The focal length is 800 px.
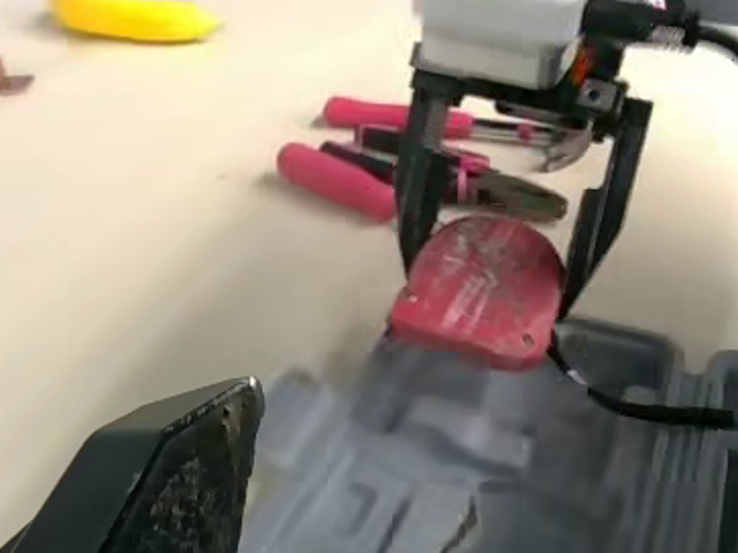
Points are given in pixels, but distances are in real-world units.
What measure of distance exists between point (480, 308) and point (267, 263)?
157mm

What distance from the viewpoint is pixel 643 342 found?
31.7 centimetres

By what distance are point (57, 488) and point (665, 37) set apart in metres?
0.235

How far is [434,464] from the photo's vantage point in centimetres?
27.8

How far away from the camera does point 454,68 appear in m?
0.261

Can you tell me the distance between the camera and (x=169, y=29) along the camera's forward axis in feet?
2.241

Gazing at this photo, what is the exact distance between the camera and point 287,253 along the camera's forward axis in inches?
16.53

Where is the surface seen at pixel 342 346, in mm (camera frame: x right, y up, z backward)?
(-10, -30, -344)

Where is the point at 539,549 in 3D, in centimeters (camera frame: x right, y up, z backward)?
(5.4, -8.6, -24.3)

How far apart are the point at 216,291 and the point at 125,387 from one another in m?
0.070

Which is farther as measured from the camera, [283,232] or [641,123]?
[283,232]

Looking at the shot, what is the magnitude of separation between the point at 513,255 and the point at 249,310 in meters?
0.137

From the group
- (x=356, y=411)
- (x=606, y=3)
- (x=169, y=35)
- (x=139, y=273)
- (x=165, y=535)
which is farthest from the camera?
(x=169, y=35)

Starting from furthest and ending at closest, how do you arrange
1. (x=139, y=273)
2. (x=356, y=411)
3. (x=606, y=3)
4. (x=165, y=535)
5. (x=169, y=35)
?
(x=169, y=35)
(x=139, y=273)
(x=356, y=411)
(x=606, y=3)
(x=165, y=535)

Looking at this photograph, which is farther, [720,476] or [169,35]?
[169,35]

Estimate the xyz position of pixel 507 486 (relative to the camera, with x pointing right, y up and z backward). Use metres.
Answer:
(0.047, -0.072, -0.267)

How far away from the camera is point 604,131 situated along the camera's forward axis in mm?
282

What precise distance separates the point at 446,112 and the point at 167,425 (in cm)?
23.5

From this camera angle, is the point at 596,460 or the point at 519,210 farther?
the point at 519,210

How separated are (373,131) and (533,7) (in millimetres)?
290

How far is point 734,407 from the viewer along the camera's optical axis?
0.932 ft

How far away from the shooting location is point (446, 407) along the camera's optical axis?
29.9 centimetres

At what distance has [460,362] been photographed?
0.319m
